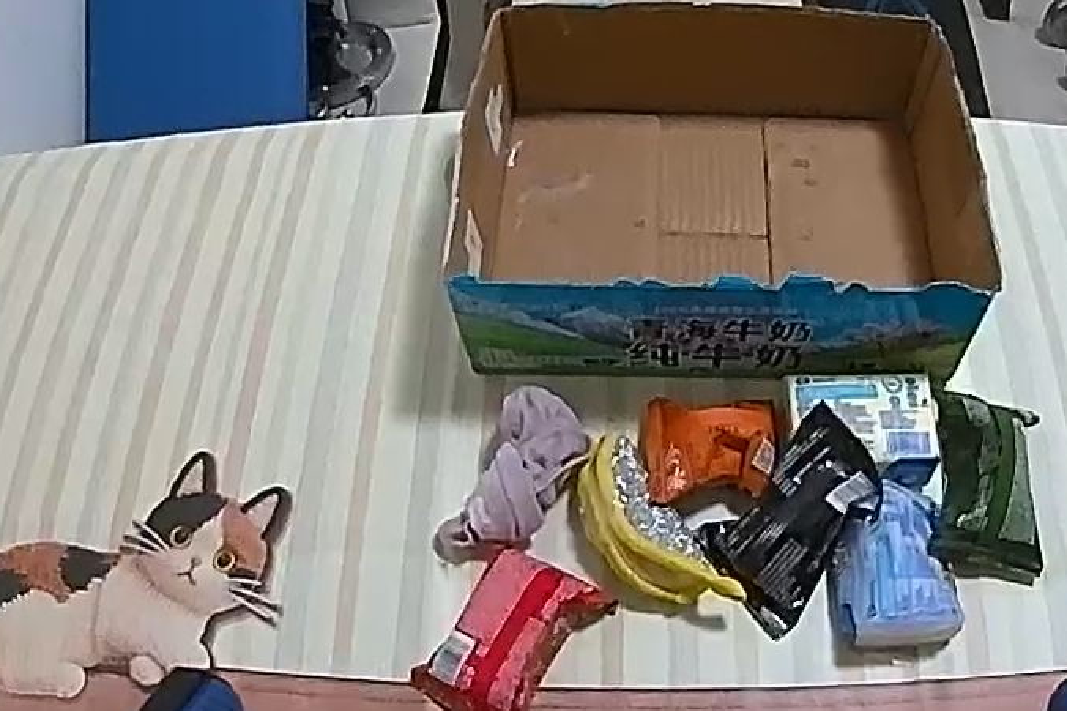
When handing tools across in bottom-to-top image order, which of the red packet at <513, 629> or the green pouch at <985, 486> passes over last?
the green pouch
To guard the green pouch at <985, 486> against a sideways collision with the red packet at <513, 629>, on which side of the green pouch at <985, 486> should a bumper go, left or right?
left
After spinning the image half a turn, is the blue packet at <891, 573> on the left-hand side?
yes
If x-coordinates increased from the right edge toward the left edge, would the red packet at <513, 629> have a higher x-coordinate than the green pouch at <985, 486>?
yes
